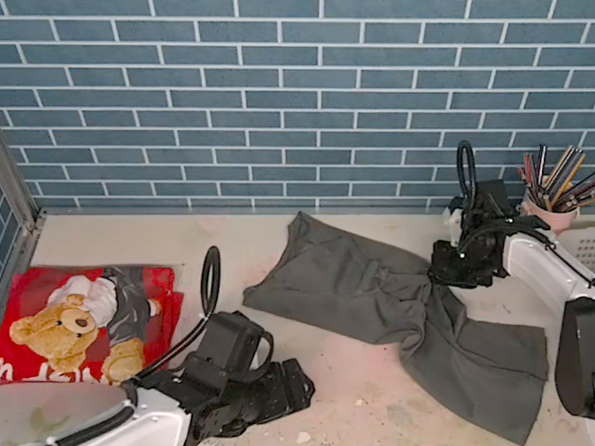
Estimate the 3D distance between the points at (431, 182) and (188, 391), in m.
0.72
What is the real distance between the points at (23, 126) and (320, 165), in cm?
52.1
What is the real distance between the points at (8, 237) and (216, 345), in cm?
70.2
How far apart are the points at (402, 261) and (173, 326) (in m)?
0.41
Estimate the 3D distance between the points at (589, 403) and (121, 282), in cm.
72.0
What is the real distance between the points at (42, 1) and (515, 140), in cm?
79.3
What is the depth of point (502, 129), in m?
1.13
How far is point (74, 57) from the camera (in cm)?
101.9
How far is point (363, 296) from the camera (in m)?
1.08
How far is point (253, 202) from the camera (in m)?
1.26
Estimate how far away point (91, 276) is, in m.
1.06
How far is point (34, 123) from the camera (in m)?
1.12
